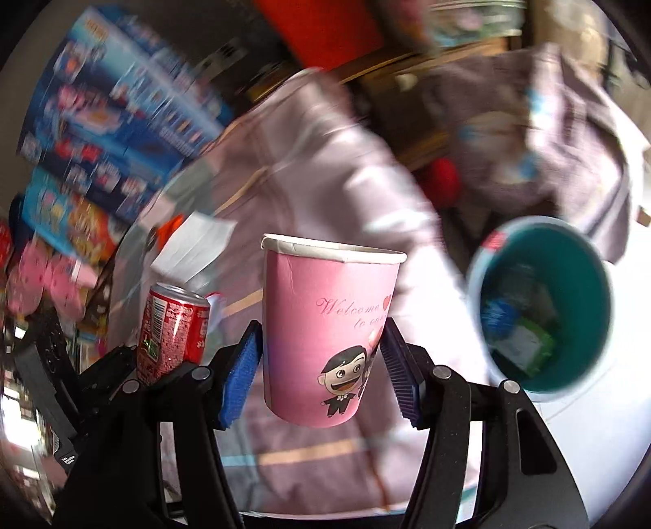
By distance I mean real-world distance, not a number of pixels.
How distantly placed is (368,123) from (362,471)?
686mm

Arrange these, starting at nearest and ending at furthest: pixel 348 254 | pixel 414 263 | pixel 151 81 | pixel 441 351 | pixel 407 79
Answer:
pixel 348 254 < pixel 441 351 < pixel 414 263 < pixel 151 81 < pixel 407 79

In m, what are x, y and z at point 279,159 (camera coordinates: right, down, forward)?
(-0.071, -0.173, 0.387)

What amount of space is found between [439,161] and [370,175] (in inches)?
20.76

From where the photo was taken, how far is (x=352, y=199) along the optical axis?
277mm

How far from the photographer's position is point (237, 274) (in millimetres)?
351

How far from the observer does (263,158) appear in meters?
0.41

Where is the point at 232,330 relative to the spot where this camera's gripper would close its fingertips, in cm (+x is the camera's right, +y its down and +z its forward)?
(-12.2, 5.4, 18.9)

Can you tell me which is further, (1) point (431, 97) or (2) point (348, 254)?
(1) point (431, 97)

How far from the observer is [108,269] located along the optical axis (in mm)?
728

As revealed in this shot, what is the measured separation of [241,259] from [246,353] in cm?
28.6

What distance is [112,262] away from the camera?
0.72 metres

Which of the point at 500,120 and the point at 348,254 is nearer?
the point at 348,254

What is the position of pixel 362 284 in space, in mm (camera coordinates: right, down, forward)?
(14, 7, 87)

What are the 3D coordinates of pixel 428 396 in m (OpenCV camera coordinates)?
(0.035, 0.043, 0.068)

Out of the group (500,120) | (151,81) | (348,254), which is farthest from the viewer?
(151,81)

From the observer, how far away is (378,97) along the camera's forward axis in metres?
0.47

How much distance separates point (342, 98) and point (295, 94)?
0.292 ft

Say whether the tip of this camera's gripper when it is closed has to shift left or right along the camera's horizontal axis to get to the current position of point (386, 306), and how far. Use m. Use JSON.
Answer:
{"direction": "right", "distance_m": 0.026}

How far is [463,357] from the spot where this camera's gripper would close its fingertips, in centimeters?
14.7

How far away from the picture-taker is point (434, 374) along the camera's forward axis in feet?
0.24

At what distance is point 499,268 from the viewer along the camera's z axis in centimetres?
32.6

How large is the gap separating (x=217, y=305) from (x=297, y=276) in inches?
11.29

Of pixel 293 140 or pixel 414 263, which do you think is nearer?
pixel 414 263

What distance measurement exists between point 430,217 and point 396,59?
15.99 inches

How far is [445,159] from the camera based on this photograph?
65.5cm

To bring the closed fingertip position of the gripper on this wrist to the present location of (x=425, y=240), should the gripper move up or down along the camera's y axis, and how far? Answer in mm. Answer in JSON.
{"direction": "up", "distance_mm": 60}
